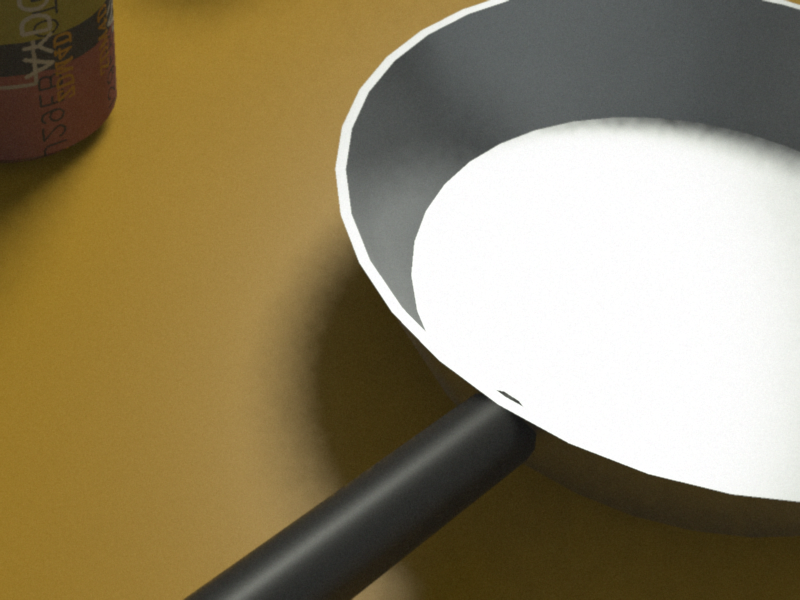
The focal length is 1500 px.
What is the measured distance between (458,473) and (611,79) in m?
0.23

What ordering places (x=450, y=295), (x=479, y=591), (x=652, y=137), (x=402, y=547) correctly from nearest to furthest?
(x=402, y=547) → (x=479, y=591) → (x=450, y=295) → (x=652, y=137)

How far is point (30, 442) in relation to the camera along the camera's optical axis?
0.42m

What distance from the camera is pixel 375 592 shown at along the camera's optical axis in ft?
1.29

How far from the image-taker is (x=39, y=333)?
450 millimetres

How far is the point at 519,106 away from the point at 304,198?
3.42 inches

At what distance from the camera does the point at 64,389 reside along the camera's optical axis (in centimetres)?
43.4

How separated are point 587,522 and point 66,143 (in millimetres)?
218

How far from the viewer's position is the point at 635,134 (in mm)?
544

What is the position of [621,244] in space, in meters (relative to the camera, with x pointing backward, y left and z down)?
(-0.499, -0.073, -0.018)

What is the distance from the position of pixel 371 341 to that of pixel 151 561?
10.4 centimetres

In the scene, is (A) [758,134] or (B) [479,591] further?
(A) [758,134]

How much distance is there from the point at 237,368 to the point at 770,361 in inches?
6.45

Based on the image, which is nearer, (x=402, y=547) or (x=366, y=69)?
(x=402, y=547)

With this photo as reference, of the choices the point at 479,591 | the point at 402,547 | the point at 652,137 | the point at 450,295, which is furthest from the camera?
the point at 652,137

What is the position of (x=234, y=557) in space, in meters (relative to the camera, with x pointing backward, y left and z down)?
(-0.397, 0.044, 0.068)

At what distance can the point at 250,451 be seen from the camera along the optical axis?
424 millimetres

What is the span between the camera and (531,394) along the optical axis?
0.45 meters

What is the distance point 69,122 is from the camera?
49.9 centimetres

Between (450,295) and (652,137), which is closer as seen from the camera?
(450,295)

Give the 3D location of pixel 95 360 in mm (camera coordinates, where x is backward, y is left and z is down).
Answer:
(-444, 90, 18)

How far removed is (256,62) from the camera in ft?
1.84

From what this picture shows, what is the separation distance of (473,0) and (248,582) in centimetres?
34.7
